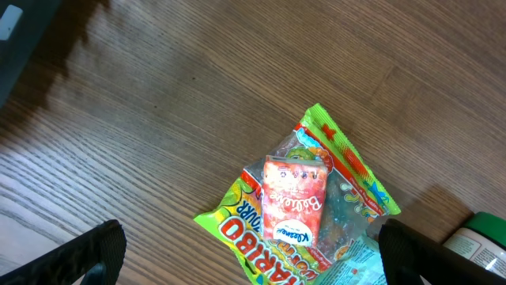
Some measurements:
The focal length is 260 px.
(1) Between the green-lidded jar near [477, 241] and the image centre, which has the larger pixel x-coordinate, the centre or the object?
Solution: the object
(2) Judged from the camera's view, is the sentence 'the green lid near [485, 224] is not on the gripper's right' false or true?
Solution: false
